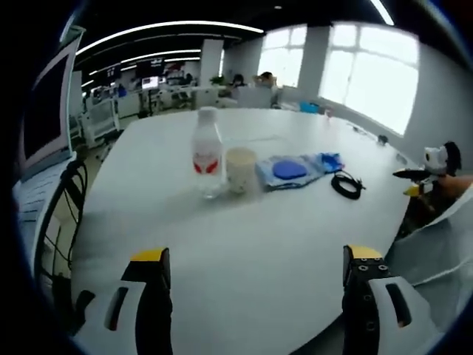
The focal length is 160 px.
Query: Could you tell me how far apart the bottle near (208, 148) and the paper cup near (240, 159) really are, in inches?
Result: 3.0
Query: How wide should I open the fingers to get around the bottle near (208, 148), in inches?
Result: 2.1
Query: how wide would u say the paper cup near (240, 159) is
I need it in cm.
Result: 5.5
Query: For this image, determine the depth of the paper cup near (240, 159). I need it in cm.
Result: 30.8
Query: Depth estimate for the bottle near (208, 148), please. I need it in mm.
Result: 251
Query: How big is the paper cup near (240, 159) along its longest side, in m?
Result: 0.099
